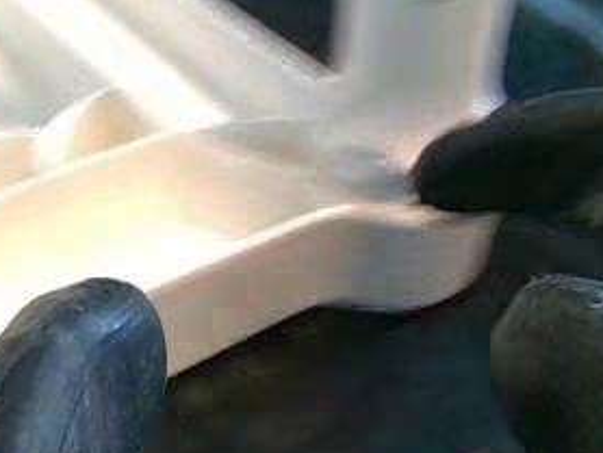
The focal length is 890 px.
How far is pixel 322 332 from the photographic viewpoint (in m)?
0.204

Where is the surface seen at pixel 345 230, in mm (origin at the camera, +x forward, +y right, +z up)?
(191, 10, -1)

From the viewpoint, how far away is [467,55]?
18.7 centimetres

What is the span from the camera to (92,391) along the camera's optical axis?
76mm

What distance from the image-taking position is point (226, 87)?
235mm

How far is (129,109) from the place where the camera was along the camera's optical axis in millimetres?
227

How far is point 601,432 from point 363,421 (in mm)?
109

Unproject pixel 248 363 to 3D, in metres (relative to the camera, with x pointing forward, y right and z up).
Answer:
(0.197, -0.012, -0.031)

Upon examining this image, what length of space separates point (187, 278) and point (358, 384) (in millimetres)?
48

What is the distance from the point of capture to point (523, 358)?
0.320 feet

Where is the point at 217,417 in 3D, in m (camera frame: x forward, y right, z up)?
(0.185, -0.018, -0.041)

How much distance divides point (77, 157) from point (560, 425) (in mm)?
148

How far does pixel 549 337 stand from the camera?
0.301 feet

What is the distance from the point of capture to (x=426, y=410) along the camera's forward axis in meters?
0.188

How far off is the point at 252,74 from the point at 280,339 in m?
0.069

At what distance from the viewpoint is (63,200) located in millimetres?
182
